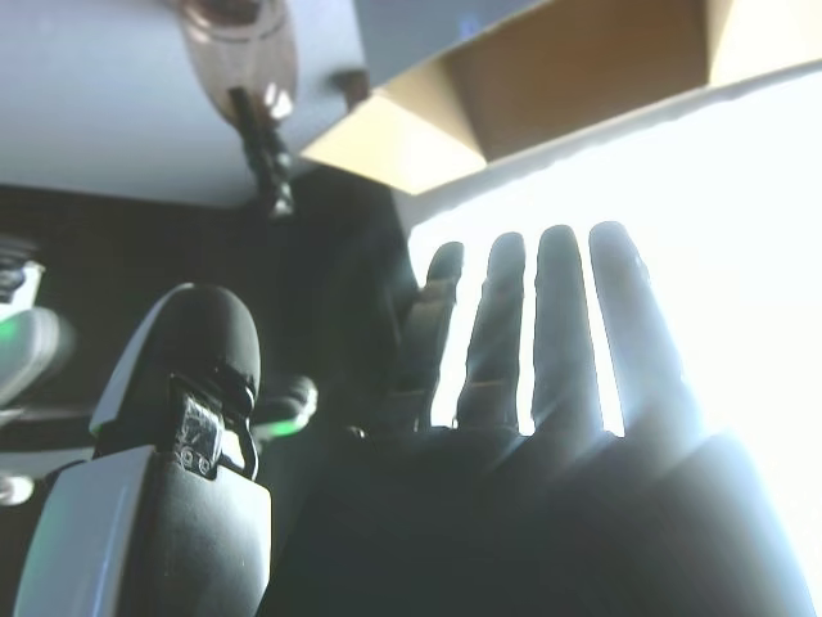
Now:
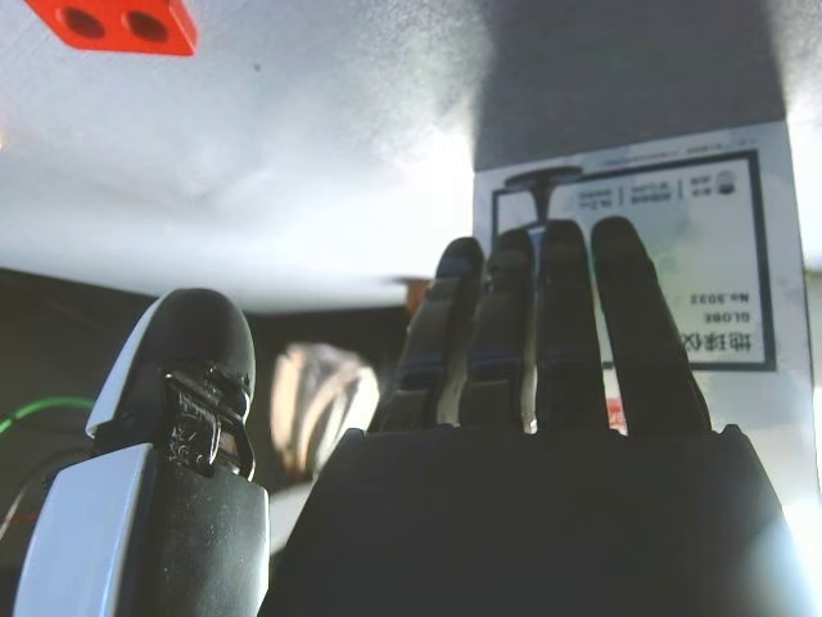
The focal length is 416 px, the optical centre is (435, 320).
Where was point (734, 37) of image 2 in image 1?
out of view
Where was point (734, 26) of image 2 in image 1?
out of view
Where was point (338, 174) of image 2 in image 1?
out of view
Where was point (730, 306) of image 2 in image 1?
out of view
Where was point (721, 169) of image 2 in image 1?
out of view
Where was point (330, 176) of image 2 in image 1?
out of view
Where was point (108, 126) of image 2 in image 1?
out of view
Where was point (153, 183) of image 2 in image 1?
out of view
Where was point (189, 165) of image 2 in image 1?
out of view
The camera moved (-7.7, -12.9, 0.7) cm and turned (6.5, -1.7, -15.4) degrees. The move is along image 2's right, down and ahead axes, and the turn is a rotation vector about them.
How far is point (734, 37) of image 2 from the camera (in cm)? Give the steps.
Same point in image 1: out of view, so can't triangulate
Depth ≈ 11.7 cm
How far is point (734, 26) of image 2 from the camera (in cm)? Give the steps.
Same point in image 1: out of view, so can't triangulate
Depth ≈ 11.3 cm
